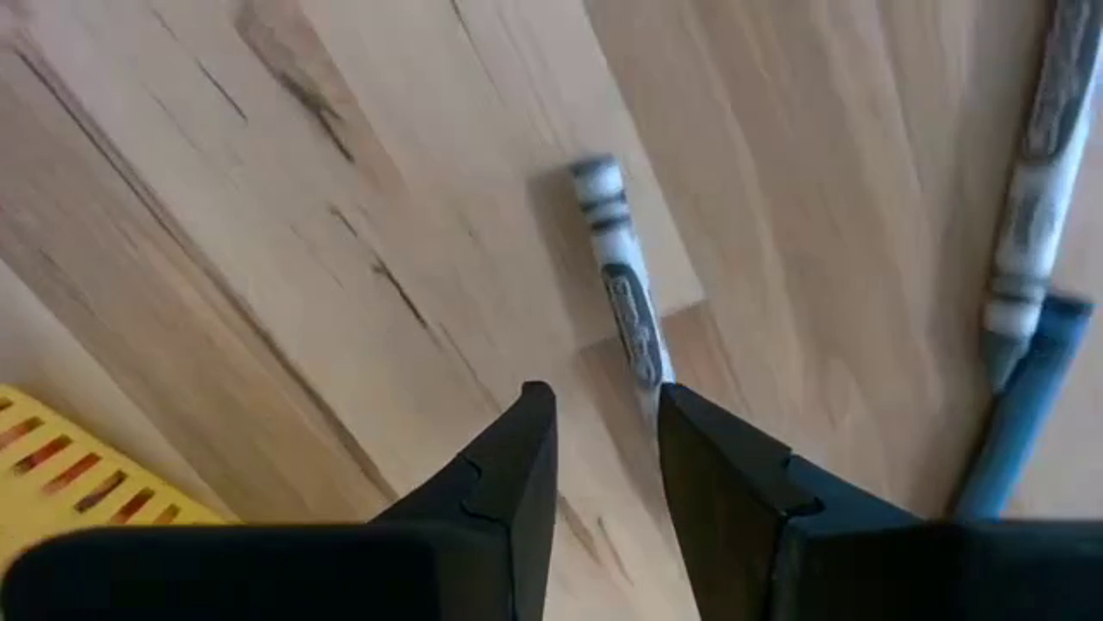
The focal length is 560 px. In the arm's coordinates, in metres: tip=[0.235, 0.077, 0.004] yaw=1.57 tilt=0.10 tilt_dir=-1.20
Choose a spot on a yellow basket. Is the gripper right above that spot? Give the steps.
Yellow basket: pixel (74, 485)
Where the gripper would land: (616, 368)
Error right in the image: about -0.117 m
Error up in the image: about -0.023 m
Image right, in the arm's axes = (cos(yaw), sin(yaw)) = (cos(1.57), sin(1.57)) = (0.001, 1.000)
Image up, in the arm's axes = (-sin(yaw), cos(yaw)) = (-1.000, 0.001)
Move = error right * image right + error up * image up = -0.117 * (0.001, 1.000) + (-0.023) * (-1.000, 0.001) = (0.023, -0.117) m
New position = tip + move = (0.235, 0.077) + (0.023, -0.117) = (0.258, -0.040) m
Distance to move = sqrt(0.023^2 + (-0.117)^2) = 0.119 m
Lined up (within 0.02 m)? 0.119 >= 0.02, so no
